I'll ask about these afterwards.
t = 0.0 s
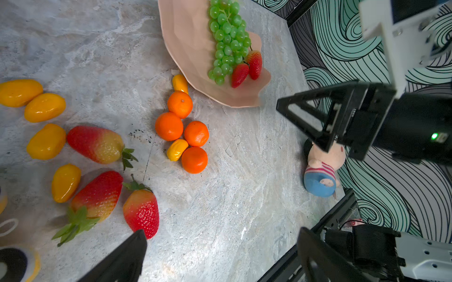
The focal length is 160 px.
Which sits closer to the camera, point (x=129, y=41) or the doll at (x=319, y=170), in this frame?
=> point (x=129, y=41)
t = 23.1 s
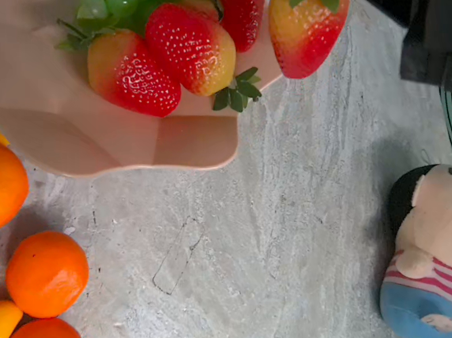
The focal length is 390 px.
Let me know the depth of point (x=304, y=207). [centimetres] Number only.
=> 36.8
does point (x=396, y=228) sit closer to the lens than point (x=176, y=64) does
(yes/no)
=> No
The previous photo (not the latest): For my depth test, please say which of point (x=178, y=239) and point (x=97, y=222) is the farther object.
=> point (x=178, y=239)
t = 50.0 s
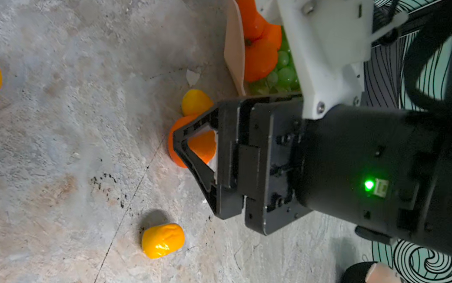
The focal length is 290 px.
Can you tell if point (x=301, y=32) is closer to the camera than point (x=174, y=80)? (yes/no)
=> Yes
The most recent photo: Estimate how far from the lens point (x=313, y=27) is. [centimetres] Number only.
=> 17.5
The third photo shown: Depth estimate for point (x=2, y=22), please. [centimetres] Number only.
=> 16.7
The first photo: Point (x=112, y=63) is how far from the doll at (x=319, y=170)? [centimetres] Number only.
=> 49.3
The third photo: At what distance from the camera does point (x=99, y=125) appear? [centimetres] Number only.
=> 20.5
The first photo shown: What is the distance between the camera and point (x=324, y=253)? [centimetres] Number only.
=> 7.1
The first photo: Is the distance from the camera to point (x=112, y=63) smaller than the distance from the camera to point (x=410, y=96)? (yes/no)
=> No
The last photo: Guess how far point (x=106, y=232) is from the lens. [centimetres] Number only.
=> 19.3
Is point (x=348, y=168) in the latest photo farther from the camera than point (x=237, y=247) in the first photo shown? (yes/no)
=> No
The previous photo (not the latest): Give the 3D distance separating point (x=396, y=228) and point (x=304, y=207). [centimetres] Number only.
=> 13.2
